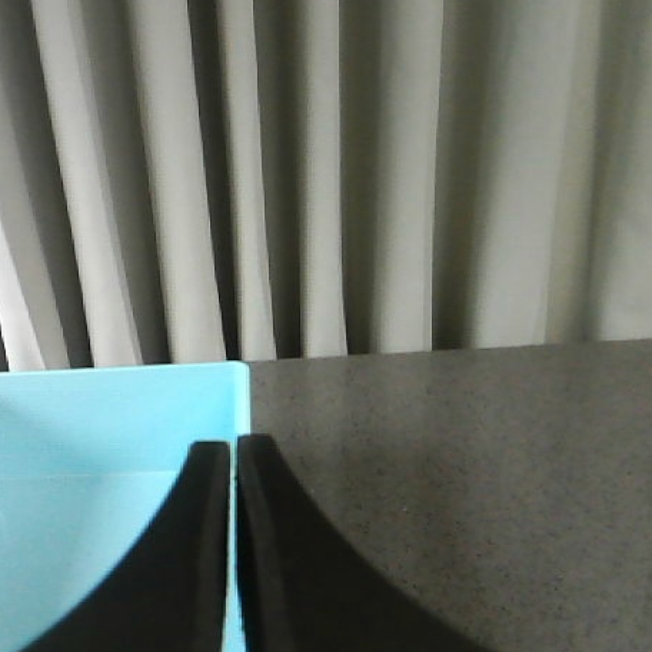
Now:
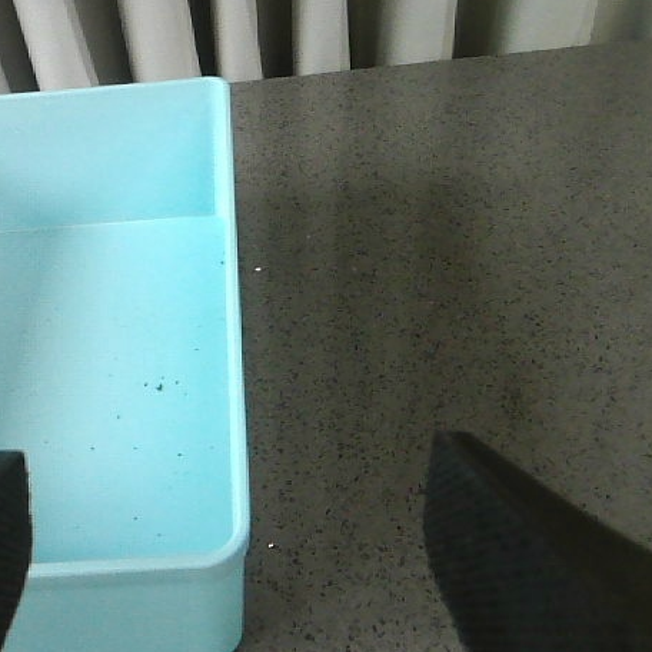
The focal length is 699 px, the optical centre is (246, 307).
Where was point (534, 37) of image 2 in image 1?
[497, 337]
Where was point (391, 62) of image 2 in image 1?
[381, 351]
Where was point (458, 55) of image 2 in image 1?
[436, 348]
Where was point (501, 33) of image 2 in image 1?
[470, 333]
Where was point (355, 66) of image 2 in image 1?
[351, 352]
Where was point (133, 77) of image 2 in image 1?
[170, 354]
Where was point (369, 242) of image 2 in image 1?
[363, 498]
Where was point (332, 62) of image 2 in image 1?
[333, 349]
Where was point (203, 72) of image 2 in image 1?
[228, 351]
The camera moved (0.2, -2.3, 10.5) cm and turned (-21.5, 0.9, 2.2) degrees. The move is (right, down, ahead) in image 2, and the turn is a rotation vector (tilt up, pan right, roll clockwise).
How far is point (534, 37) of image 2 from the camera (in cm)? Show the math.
Same point in image 1: (497, 337)
Lens distortion: small
Without the rotation = (497, 337) rotated by (21.5, -0.9, -2.2) degrees = (495, 56)
Parallax in x = 495 - 534 = -39 px
Pixels from centre = 495 - 246 = 249 px
Depth = (focal length × move right - pixels from centre × move ahead) / parallax = (699 × 0.2 - 249 × 10.5) / (-39) = (139.8 - 2614.5) / (-39) = -2474.7 / (-39) = 63.5 cm
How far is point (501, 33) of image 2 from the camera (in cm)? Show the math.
Same point in image 1: (470, 333)
Lens distortion: small
Without the rotation = (470, 333) rotated by (21.5, -0.9, -2.2) degrees = (467, 53)
Parallax in x = 467 - 501 = -34 px
Pixels from centre = 467 - 246 = 221 px
Depth = (focal length × move right - pixels from centre × move ahead) / parallax = (699 × 0.2 - 221 × 10.5) / (-34) = (139.8 - 2320.5) / (-34) = -2180.7 / (-34) = 64.1 cm
